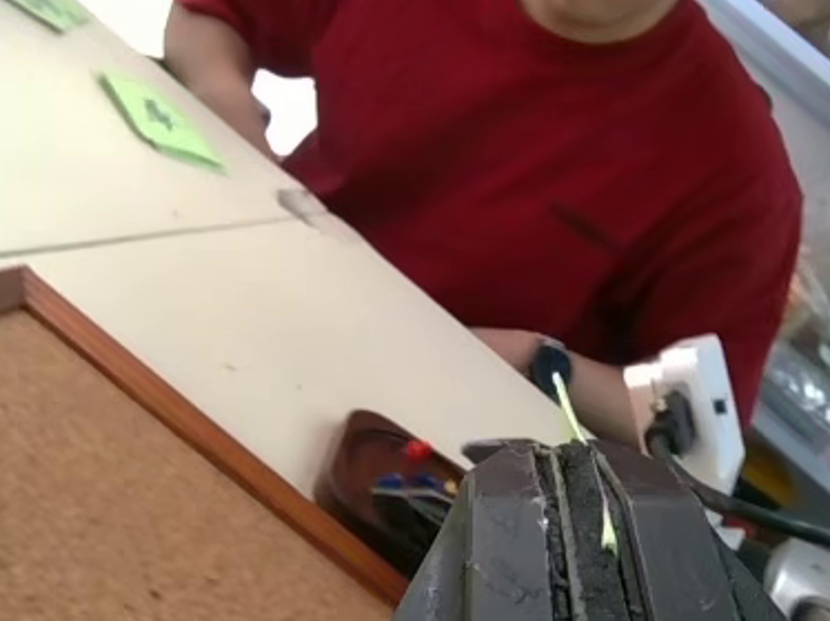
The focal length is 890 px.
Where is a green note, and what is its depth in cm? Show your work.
Pixel: (152, 114)
Edge pixels: (113, 76), (202, 166)
Apparent span = √((202 − 113)² + (166 − 76)²) = 127 px
Real span ≈ 8.2 cm
Distance = focal length × real span / apparent span = 890 × 8.2 / 127 = 57.5 cm
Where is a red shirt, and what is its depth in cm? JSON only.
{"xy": [575, 191], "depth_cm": 76.4}
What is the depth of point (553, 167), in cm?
76.0
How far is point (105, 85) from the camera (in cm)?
56.1
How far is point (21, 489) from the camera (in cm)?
24.2
